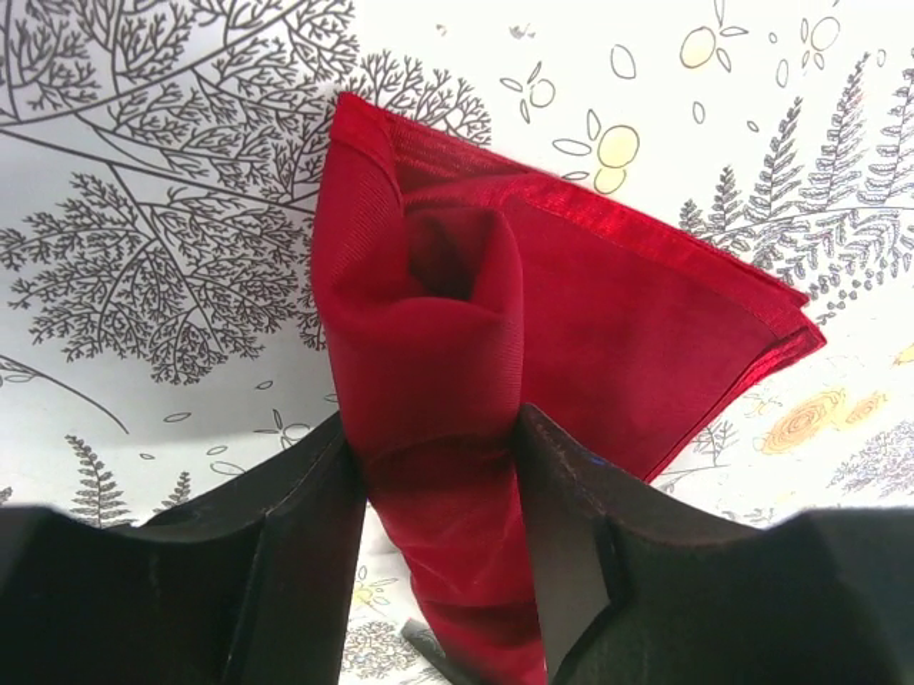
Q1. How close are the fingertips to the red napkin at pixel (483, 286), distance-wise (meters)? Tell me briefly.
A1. Roughly 0.044 m.

